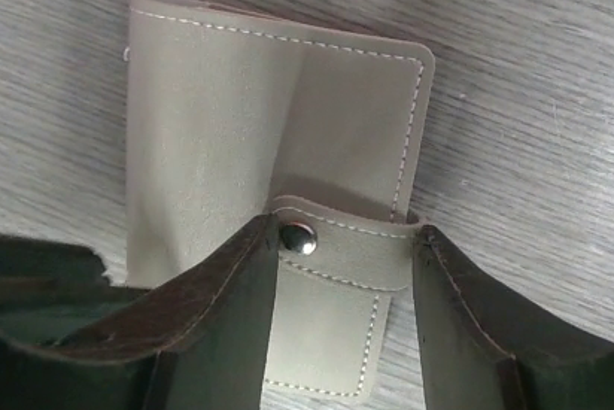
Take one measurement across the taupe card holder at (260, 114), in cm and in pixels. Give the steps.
Physical size ≈ 7.9 cm
Edges: (127, 184), (407, 213)
Apparent size = √((407 - 127)² + (213 - 184)²) = 281 px
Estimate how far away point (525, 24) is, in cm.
14.1
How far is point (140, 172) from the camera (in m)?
0.159
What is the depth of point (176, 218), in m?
0.159
